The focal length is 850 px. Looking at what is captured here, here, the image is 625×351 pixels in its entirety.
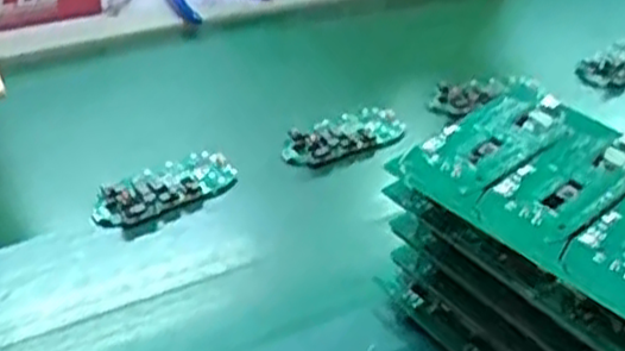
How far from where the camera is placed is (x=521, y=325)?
0.39 meters

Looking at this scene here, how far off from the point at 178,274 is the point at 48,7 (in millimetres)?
348

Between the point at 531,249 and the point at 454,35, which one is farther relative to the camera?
the point at 454,35

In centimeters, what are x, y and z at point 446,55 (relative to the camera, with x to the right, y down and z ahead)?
(14.1, -12.6, 88.8)

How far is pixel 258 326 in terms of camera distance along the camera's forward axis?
46.2 centimetres

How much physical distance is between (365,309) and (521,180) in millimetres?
122

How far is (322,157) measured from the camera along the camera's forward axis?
59.4cm

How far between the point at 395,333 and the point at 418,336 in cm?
1.3

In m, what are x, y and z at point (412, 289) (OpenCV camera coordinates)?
(0.055, 0.063, 0.466)

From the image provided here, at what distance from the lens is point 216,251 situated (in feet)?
1.70

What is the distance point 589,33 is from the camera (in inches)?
31.17

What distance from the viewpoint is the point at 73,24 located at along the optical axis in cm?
77.6

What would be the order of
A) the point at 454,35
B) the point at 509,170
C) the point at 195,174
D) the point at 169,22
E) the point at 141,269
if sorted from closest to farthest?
1. the point at 509,170
2. the point at 141,269
3. the point at 195,174
4. the point at 169,22
5. the point at 454,35

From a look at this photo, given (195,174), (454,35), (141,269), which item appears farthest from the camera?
(454,35)

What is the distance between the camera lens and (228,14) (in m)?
0.78

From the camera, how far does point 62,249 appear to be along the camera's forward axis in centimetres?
52.2

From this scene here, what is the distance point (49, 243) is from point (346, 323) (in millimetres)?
192

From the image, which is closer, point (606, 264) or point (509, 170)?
point (606, 264)

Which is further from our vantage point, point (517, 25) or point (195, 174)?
point (517, 25)

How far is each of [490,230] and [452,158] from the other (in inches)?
1.88

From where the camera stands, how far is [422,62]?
91.0cm

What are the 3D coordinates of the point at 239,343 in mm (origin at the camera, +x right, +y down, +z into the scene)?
(-39, 89, 452)

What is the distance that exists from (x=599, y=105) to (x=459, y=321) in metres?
0.35
